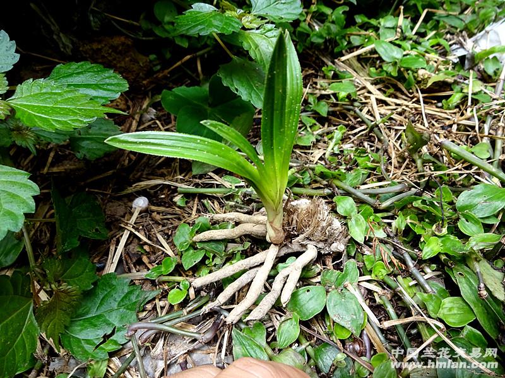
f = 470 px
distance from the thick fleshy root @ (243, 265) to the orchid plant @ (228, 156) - 0.07 meters
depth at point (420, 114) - 0.33 meters
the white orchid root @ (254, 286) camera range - 0.23 meters
